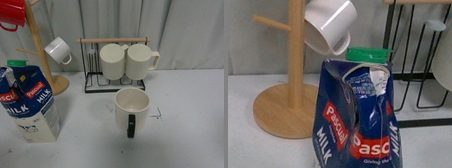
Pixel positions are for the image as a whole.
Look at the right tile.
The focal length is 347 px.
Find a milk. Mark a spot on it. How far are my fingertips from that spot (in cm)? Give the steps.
Where the fingertips would meet: at (329, 145), depth ≈ 10.2 cm
Milk: at (359, 162), depth ≈ 23.5 cm
Ahead = object depth − fingertip depth = 23.5 − 10.2 = 13.3 cm
Right of the fingertips ≈ 3.2 cm
Down from the fingertips ≈ 4.0 cm
Distance = √(ahead² + right² + down²) = √(13.3² + 3.2² + 4.0²) = 14.3 cm
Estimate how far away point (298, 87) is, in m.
0.488
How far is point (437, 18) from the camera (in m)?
0.549
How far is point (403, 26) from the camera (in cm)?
54.5
